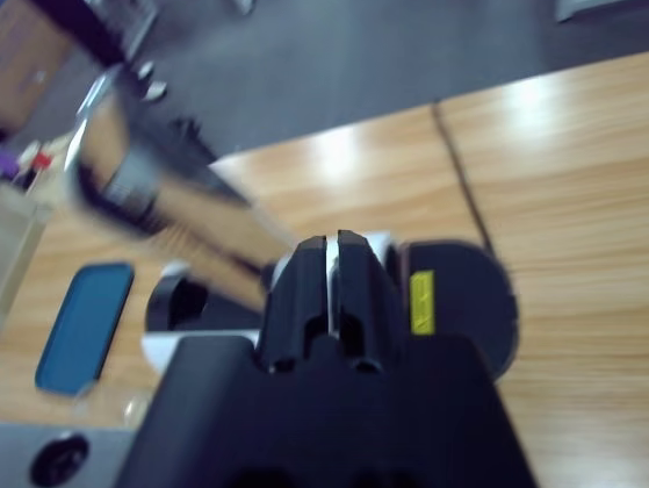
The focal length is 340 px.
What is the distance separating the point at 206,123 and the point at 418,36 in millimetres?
1335

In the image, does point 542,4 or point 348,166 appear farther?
point 542,4

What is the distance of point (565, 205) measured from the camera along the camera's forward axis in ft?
1.284

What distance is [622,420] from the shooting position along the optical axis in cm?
29.1

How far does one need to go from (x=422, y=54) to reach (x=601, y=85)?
1458 mm

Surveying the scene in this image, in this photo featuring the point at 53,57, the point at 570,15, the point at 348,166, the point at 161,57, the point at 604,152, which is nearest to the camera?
the point at 604,152

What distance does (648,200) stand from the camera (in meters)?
0.359

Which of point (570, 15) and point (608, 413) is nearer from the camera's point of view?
point (608, 413)

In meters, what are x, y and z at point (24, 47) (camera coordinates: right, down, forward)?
(-3.123, -2.055, 3.550)

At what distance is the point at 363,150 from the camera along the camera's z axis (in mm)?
548

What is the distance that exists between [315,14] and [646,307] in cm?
248.2

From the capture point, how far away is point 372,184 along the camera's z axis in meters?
0.513

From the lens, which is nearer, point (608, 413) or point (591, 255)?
point (608, 413)

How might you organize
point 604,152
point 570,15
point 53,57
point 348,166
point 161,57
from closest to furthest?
point 604,152
point 348,166
point 570,15
point 161,57
point 53,57

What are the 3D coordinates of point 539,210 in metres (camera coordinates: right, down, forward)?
(0.250, -0.038, 0.401)

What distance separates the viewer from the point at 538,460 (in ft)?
0.991

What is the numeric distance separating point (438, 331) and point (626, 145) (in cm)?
36.2

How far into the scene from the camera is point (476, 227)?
1.380 feet

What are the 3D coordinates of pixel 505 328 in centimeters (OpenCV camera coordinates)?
(11.1, 5.2, 21.0)

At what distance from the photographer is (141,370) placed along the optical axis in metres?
0.536

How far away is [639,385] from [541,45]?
1607 mm

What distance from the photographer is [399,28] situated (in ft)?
6.055

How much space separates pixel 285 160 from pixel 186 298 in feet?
1.291
